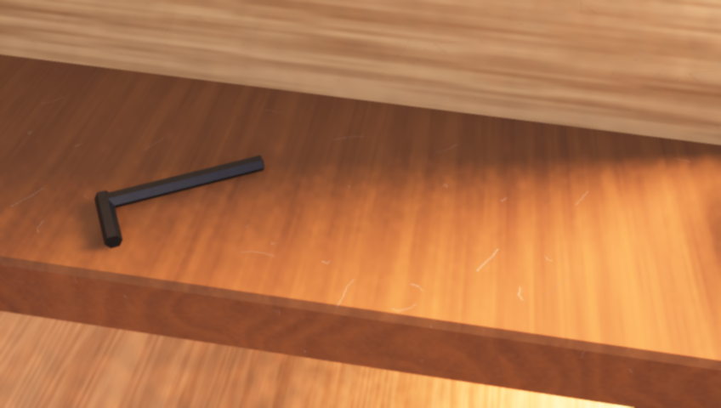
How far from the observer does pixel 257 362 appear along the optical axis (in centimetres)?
104.6

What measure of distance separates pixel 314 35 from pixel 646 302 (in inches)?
5.86

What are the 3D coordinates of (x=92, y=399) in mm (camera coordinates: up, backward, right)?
(-276, -997, -378)

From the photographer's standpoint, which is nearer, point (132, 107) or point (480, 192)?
point (480, 192)

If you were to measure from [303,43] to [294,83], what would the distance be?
0.064 feet

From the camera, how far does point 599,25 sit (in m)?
0.24

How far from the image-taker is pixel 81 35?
0.28 meters

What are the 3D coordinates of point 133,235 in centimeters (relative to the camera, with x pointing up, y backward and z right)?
(-1.0, -22.8, -7.3)

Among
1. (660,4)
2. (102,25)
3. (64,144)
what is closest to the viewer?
(660,4)

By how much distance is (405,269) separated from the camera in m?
0.22

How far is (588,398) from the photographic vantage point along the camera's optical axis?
0.724 ft

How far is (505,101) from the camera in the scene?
0.27 metres

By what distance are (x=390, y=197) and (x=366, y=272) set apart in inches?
1.36

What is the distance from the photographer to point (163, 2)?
0.877 ft

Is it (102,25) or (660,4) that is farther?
(102,25)

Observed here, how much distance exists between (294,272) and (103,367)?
91.5cm

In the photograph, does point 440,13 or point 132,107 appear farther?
point 132,107

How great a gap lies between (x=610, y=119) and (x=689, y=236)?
5.7cm

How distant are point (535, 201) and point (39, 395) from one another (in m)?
0.95

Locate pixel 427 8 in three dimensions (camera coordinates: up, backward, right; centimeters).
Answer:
(6.9, -25.0, 2.4)

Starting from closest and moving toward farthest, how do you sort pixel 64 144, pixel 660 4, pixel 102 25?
pixel 660 4 → pixel 64 144 → pixel 102 25

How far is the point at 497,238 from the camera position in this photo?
0.760 feet

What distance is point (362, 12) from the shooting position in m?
0.26
